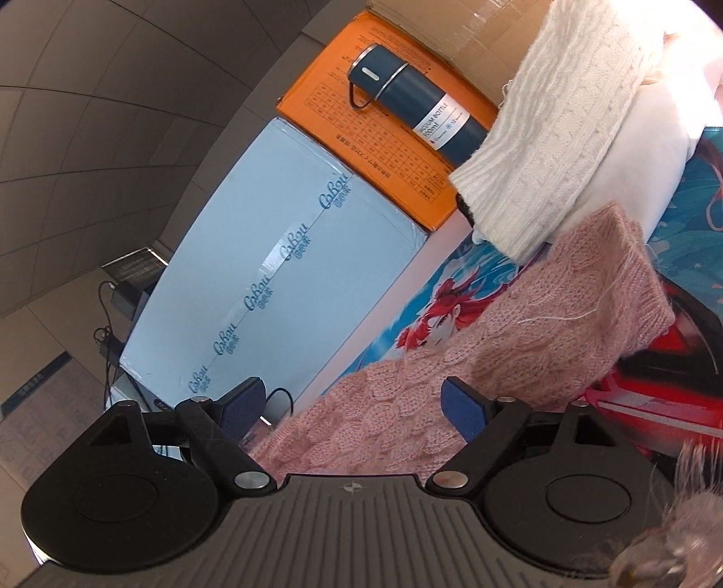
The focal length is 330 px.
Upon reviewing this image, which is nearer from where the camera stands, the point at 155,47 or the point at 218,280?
the point at 218,280

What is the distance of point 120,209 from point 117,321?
111.6 centimetres

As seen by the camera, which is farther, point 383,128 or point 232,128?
point 232,128

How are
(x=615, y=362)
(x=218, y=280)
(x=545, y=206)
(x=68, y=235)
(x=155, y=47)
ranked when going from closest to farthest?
(x=615, y=362) < (x=545, y=206) < (x=218, y=280) < (x=155, y=47) < (x=68, y=235)

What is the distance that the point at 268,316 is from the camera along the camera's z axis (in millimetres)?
460

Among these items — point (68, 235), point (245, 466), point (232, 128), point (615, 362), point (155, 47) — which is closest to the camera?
point (245, 466)

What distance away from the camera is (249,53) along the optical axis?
2670 mm

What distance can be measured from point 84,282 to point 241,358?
339.2 centimetres

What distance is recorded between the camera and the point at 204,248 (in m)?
0.435

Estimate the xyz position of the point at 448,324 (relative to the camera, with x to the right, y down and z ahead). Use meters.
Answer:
(0.078, 0.018, 0.256)

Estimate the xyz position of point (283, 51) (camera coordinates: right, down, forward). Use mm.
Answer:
(-786, -3000, 3183)

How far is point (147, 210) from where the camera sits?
130.85 inches

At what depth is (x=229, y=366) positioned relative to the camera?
0.473 m

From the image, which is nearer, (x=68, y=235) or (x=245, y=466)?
(x=245, y=466)

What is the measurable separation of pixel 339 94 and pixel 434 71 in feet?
0.427

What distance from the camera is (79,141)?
157.9 cm

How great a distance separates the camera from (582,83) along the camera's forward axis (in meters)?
0.121

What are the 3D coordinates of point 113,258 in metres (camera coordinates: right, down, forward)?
(-2.742, -0.501, 3.220)

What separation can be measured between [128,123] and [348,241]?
104.60 inches

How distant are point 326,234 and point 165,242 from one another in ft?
14.891

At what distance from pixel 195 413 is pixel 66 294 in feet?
11.525

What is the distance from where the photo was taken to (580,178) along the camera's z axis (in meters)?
0.147

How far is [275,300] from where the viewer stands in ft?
1.496
